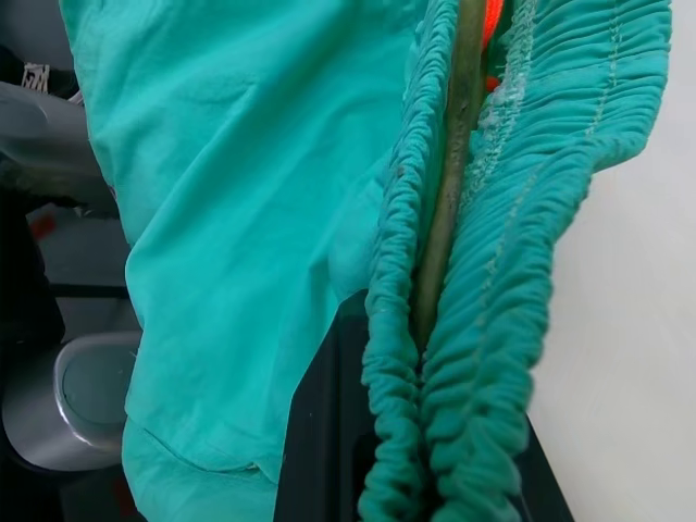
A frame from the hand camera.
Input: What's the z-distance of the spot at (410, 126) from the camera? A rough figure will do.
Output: 8 centimeters.
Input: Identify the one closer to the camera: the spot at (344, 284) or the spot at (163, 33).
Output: The spot at (344, 284) is nearer.
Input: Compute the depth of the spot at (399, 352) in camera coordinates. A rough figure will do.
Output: 6 centimeters from the camera.
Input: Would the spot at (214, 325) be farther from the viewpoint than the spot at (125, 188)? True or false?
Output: false
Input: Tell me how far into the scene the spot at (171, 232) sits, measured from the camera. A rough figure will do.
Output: 14 centimeters.
